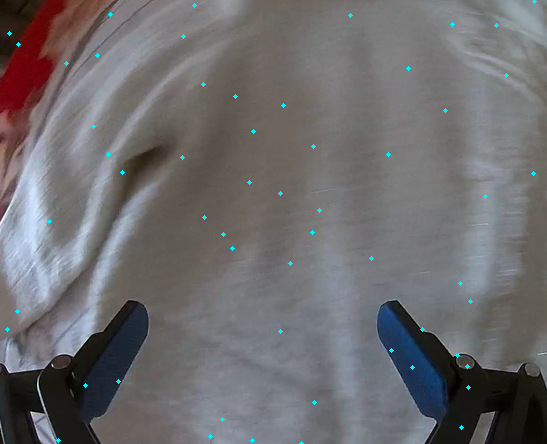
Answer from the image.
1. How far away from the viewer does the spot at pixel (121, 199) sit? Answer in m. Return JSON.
{"value_m": 0.181}
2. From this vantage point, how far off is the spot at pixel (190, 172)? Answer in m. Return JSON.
{"value_m": 0.173}
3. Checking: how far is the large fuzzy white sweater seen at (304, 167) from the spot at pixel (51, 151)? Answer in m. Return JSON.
{"value_m": 0.251}
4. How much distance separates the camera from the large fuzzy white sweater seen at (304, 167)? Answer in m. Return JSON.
{"value_m": 0.159}
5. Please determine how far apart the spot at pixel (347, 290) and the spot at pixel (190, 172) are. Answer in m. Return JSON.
{"value_m": 0.121}
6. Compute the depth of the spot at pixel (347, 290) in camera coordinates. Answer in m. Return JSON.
{"value_m": 0.147}
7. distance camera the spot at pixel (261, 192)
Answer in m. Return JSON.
{"value_m": 0.163}
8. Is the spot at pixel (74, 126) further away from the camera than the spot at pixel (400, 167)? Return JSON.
{"value": true}
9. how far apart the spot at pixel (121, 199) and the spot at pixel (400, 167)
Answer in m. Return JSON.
{"value_m": 0.187}
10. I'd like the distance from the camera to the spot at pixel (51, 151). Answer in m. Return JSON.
{"value_m": 0.210}
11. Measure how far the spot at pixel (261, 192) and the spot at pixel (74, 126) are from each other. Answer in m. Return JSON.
{"value_m": 0.203}
